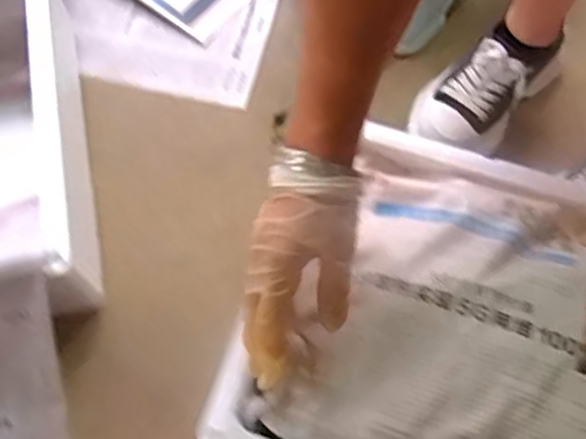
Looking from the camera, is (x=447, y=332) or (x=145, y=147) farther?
(x=145, y=147)

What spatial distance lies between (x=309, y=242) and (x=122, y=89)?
514 mm

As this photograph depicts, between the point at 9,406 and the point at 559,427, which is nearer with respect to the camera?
the point at 559,427

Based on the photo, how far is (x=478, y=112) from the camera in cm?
76.7

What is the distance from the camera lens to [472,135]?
77.5 centimetres

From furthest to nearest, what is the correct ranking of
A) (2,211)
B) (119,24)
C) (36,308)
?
(119,24) > (2,211) > (36,308)

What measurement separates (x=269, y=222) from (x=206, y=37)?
1.763ft

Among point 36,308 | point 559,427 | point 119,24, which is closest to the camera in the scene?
point 559,427

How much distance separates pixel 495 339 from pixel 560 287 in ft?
0.231

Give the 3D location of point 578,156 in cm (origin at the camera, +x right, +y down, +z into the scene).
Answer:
(41.4, -9.1, 96.5)

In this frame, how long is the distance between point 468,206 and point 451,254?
0.162 feet

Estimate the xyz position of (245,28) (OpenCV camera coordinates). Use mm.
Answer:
(-67, -265, 901)

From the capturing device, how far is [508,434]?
44.3 cm

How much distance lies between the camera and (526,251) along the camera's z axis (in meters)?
0.522

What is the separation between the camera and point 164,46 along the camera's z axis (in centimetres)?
87.6

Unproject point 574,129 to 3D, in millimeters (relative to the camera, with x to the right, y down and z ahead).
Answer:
(407, -130, 963)

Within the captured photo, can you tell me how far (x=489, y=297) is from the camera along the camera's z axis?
474 millimetres

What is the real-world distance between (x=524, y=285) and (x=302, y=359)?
17.2 centimetres

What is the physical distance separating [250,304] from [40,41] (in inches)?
17.71

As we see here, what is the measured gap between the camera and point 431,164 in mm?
557

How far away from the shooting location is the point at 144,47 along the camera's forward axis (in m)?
0.873

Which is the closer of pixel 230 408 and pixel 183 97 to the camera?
pixel 230 408

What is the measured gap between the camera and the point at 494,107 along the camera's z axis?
0.760 metres
